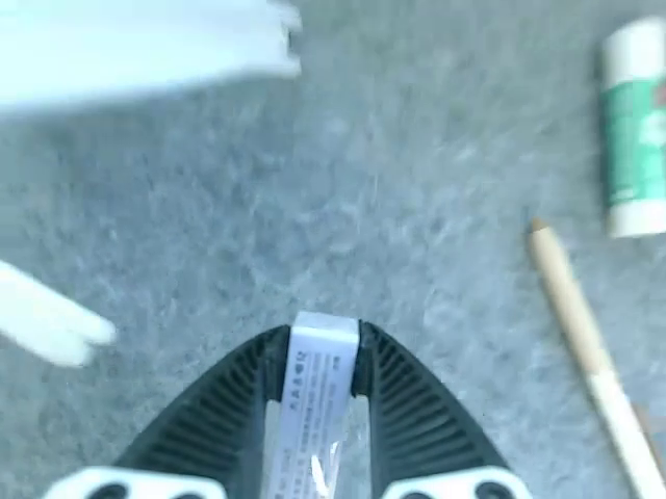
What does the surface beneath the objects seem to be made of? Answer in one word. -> Stone
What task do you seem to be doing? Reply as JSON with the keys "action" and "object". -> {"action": "picking up or holding", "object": "slim pale item with printed text"}
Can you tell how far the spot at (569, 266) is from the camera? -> Estimated at 0.204 metres.
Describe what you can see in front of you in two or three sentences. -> My two dark, ridged fingers are closed around a slim pale item with printed text, above a mottled grey surface. On the right are a green and white tube and a thin tan and white stick, with part of another stick near the edge. Blurry white objects reach in from the left side.
